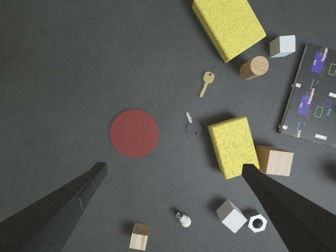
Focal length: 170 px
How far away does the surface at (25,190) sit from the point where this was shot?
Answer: About 30.8 centimetres.
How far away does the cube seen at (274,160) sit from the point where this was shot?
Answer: About 27.4 centimetres.
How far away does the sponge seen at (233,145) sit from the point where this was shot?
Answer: About 28.0 centimetres.
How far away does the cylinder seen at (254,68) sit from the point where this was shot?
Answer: About 26.3 centimetres.
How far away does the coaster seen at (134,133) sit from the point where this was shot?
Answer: About 30.1 centimetres.
